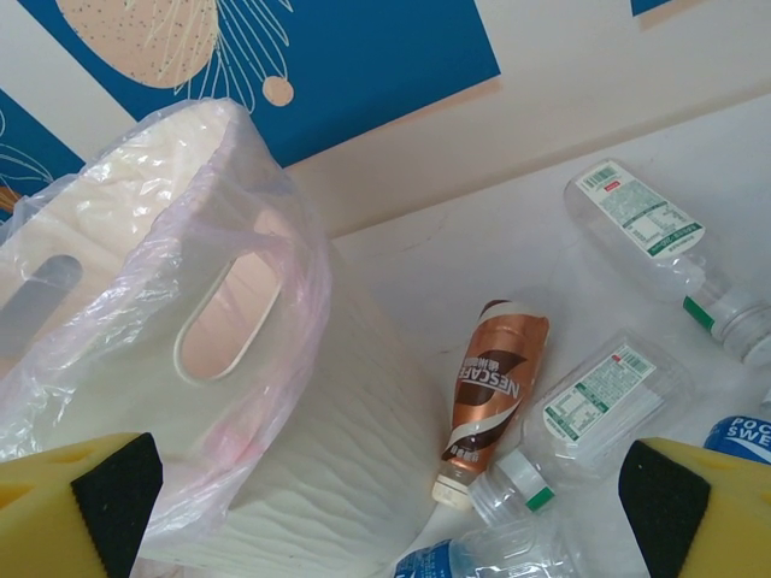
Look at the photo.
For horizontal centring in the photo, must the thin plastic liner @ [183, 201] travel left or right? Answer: right
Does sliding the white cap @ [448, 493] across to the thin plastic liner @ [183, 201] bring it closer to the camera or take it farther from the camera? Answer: closer
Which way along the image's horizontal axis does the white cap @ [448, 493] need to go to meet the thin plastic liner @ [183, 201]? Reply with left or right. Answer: left
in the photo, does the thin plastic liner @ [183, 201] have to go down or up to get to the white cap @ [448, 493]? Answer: down
